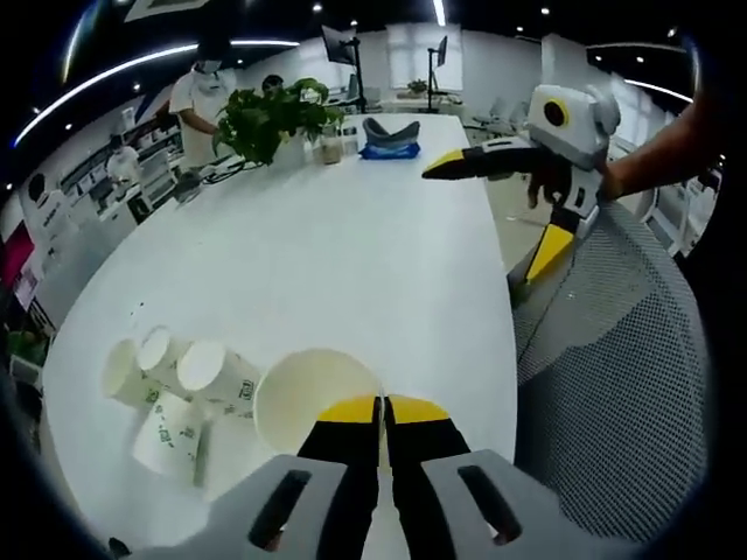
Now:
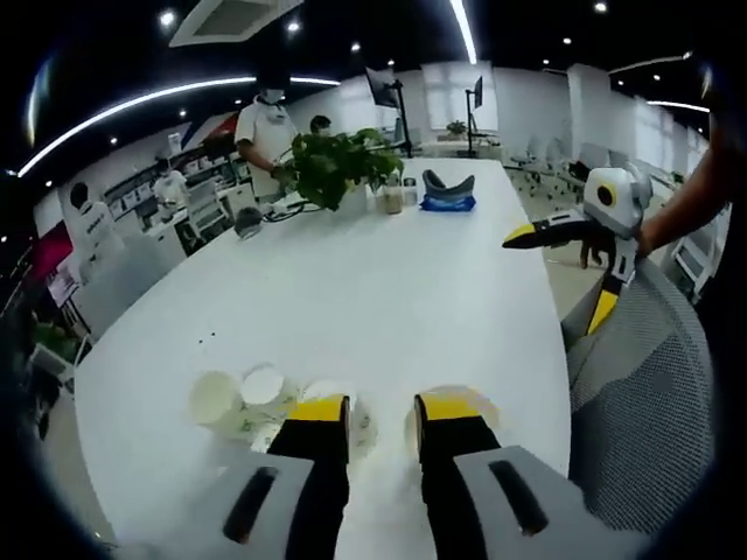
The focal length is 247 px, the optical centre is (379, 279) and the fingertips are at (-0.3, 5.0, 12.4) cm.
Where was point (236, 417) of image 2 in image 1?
[139, 385]
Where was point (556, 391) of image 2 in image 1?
[502, 358]
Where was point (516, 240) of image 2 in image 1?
[441, 169]
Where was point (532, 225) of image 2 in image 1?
[461, 152]
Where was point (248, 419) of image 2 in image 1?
[153, 388]
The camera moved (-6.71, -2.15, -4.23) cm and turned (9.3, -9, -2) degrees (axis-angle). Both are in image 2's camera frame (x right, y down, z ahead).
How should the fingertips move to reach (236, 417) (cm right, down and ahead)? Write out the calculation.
Same point in image 1: (139, 385)
Lens distortion: too large to triangulate
Depth by eye ≈ 19.8 cm
Right of the camera ≈ -15.0 cm
Down from the camera ≈ 14.5 cm
Offset = (right, down, depth) - fingertips = (-15.0, 14.5, 19.8) - (-0.3, 5.0, 12.4) = (-14.7, 9.5, 7.4) cm
Between the fingers? no
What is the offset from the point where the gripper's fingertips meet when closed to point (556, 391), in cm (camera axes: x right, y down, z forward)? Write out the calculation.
Same point in image 1: (502, 358)
Lens distortion: too large to triangulate
Depth by eye ≈ 22.8 cm
Right of the camera ≈ 22.3 cm
Down from the camera ≈ 14.1 cm
Offset = (right, down, depth) - fingertips = (22.3, 14.1, 22.8) - (-0.3, 5.0, 12.4) = (22.6, 9.1, 10.4) cm
Between the fingers? no
